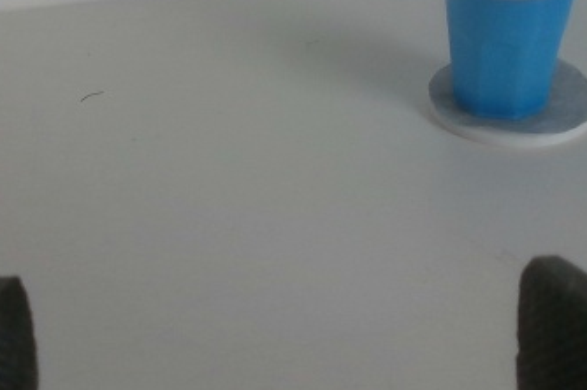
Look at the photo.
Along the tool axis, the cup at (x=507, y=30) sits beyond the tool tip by 29.0 cm.
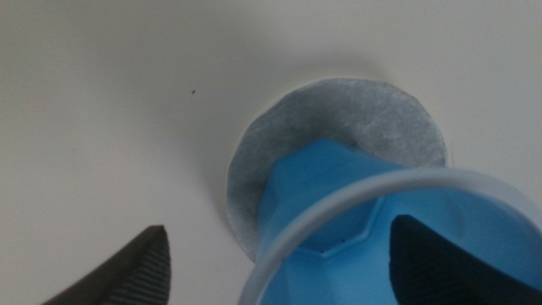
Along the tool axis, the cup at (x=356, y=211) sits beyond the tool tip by 3.3 cm.
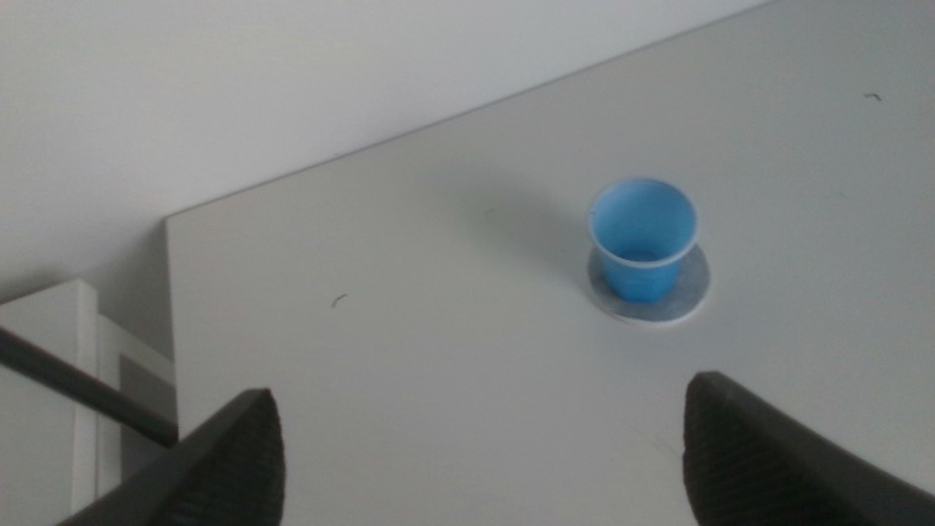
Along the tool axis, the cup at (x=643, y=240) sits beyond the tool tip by 36.4 cm.
